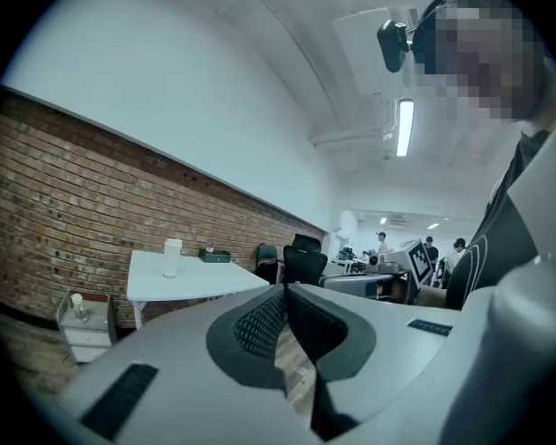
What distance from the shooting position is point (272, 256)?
177.2 centimetres

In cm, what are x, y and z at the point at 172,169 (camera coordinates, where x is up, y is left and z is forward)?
(38.3, 78.3, 83.2)

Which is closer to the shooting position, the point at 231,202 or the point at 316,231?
the point at 231,202

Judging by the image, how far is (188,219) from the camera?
98.6 cm

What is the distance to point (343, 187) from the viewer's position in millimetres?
3300

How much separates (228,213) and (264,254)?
67.6cm

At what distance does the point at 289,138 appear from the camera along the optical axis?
1.636 m

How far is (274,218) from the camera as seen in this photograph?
5.944 feet

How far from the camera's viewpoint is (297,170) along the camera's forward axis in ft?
6.097

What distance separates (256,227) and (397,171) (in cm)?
357.2

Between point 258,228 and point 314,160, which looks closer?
point 258,228

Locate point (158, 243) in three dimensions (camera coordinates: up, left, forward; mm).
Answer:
(-157, 872, 812)

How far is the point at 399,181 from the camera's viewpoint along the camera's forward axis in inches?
99.89

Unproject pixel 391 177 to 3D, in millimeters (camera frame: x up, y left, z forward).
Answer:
(1096, -2770, 2641)

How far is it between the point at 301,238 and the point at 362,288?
1.329 m

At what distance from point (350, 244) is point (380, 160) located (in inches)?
132.40

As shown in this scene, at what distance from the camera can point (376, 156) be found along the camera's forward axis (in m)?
2.467

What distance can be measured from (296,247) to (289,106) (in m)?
1.912

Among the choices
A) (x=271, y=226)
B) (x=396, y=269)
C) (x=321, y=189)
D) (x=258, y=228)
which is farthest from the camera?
(x=321, y=189)

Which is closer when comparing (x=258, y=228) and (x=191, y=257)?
(x=191, y=257)

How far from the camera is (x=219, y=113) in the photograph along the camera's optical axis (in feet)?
2.920

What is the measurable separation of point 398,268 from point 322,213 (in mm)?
2740

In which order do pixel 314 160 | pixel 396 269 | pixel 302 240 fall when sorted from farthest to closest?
1. pixel 314 160
2. pixel 302 240
3. pixel 396 269
